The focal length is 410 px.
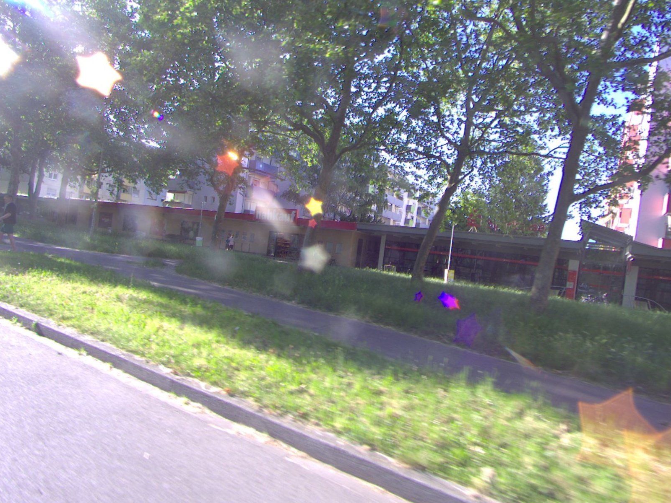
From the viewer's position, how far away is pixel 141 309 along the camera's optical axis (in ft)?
23.7

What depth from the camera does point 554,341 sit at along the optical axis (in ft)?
23.8

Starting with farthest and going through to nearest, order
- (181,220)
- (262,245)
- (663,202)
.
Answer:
(181,220) → (262,245) → (663,202)

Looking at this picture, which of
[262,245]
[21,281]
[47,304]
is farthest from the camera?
[262,245]

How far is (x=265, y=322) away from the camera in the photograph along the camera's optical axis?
283 inches

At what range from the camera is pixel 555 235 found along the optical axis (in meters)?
10.8

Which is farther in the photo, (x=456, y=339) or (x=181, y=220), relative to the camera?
(x=181, y=220)

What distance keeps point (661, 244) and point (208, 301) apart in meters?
28.3

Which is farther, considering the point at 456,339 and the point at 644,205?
the point at 644,205

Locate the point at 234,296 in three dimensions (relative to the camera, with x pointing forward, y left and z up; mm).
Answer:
(10193, 2427, -1064)

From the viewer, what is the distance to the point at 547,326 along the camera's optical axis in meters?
8.50

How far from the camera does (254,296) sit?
10.8 metres

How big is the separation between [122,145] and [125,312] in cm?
3563

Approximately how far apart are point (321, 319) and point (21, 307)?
4851mm

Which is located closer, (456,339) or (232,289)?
(456,339)

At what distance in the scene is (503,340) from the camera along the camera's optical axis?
733cm

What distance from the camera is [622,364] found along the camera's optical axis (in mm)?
6329

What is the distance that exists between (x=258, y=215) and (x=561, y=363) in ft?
115

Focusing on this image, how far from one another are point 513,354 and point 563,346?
0.85 meters

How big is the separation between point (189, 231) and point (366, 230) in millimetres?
23641

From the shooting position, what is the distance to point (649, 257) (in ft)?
76.1

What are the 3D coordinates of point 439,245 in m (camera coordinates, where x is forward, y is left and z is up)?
(31.93, -8.18, 0.44)

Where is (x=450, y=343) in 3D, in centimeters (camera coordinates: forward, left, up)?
(740, -211, -162)
